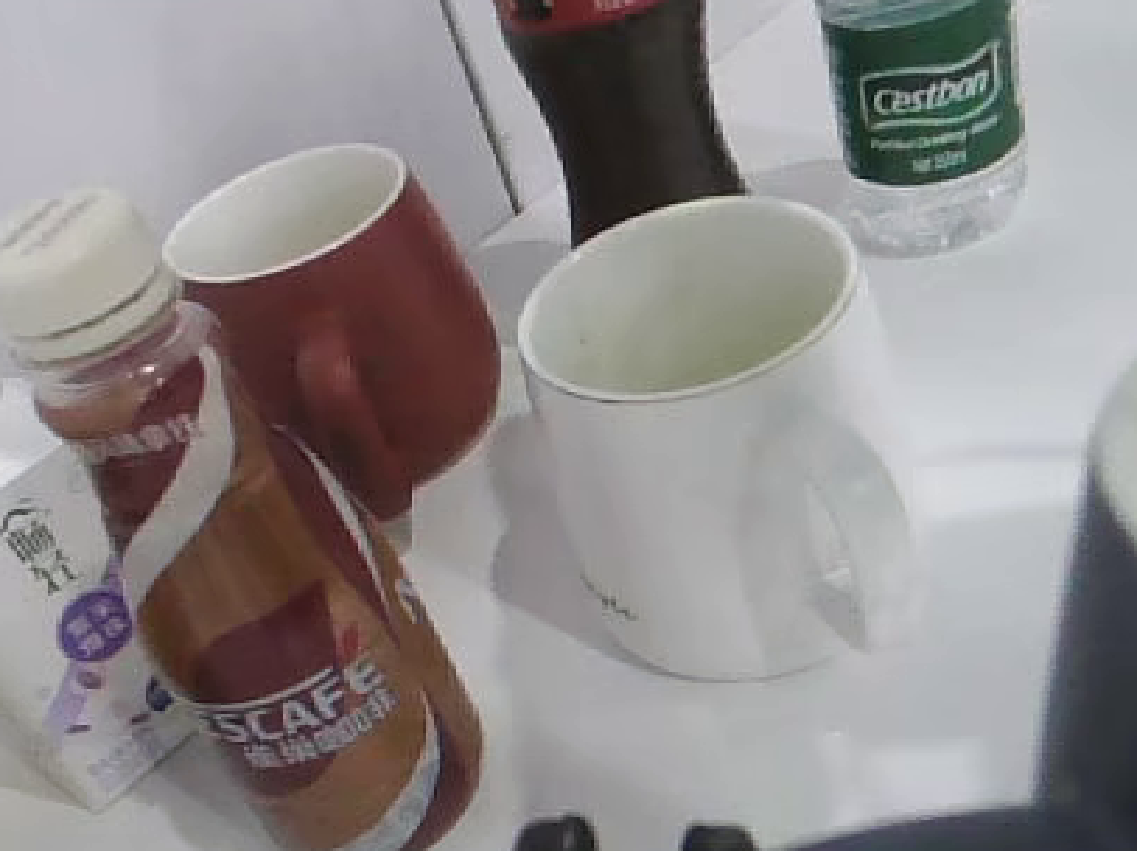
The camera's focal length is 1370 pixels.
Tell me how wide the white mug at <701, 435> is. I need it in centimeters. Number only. 7.8
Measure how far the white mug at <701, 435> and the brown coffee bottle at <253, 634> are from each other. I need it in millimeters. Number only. 101
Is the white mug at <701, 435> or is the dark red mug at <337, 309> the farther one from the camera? dark red mug
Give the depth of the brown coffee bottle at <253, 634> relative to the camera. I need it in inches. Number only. 10.9
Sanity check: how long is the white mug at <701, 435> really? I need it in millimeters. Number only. 120
